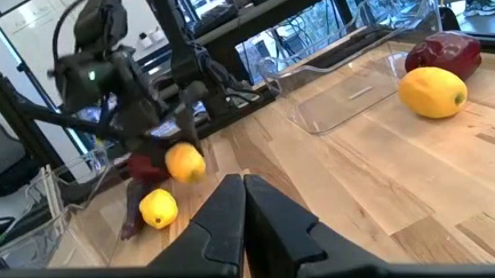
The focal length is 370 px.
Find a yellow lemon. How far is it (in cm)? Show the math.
Position in the image: (432, 90)
Opposite edges: (425, 115), (441, 68)
Size in the image = sqrt((441 - 425)^2 + (115 - 68)^2) = 50 px
Actual size: about 5.5 cm
Distance = focal length * actual size / size in the image = 370 * 5.5 / 50 = 40.7 cm
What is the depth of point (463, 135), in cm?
37.9
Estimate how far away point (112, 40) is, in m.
0.537
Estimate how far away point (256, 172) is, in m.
0.532
